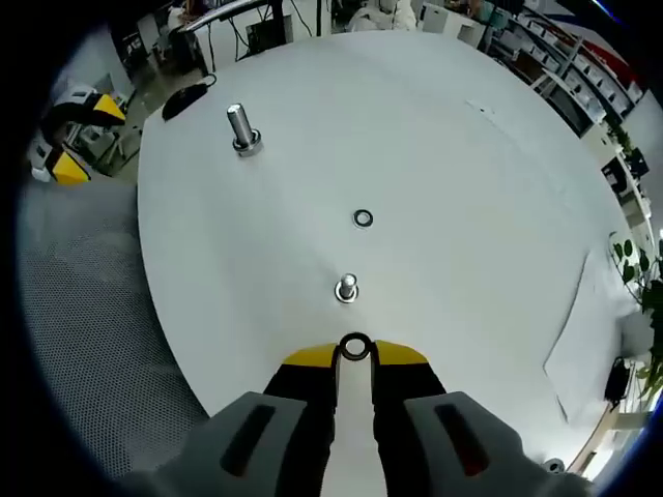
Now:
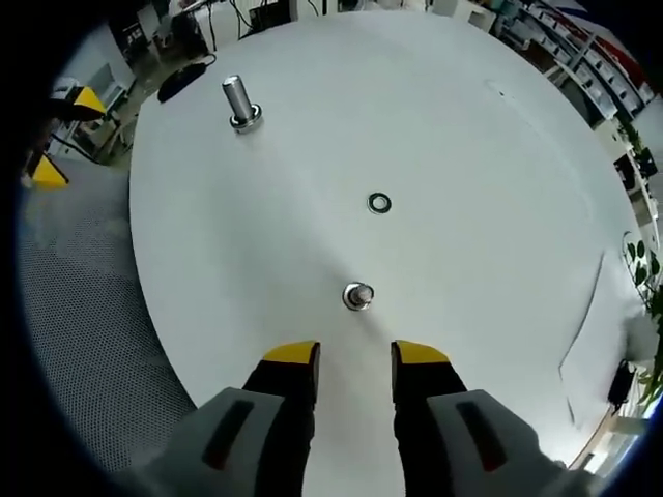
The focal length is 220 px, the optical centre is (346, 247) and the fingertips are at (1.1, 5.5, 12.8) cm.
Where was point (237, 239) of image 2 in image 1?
[241, 250]
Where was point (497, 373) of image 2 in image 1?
[482, 371]
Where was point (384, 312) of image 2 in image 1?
[369, 308]
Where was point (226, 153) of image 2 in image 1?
[228, 173]
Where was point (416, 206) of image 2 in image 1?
[397, 219]
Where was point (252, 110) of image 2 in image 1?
[252, 135]
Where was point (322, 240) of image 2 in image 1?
[315, 249]
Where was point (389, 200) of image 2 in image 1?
[371, 216]
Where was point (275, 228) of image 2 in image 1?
[274, 240]
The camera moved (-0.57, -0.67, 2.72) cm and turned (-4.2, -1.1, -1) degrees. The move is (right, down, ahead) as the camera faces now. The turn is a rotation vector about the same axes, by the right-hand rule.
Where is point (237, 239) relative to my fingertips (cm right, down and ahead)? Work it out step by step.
In image 1: (241, 250)
Lens distortion: small
Corrected for the turn = (241, 250) rotated by (4.2, 1.1, 1) degrees = (246, 232)
Disparity in x = 246 - 237 = 9 px, too small to triangulate
Depth by eye: about 16.8 cm
Right of the camera: about -9.1 cm
Down from the camera: about -0.6 cm
From the fingertips = (right, down, depth) - fingertips = (-9.1, -0.6, 16.8) - (1.1, 5.5, 12.8) = (-10.2, -6.1, 4.0) cm
Would the fingertips close on that exact spot? no
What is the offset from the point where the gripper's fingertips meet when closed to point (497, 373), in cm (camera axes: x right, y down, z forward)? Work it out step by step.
In image 1: (482, 371)
Lens distortion: too large to triangulate
Depth by eye: about 14.2 cm
Right of the camera: about 14.0 cm
Down from the camera: about 11.7 cm
From the fingertips = (right, down, depth) - fingertips = (14.0, 11.7, 14.2) - (1.1, 5.5, 12.8) = (12.9, 6.2, 1.4) cm
Would the fingertips close on that exact spot? no
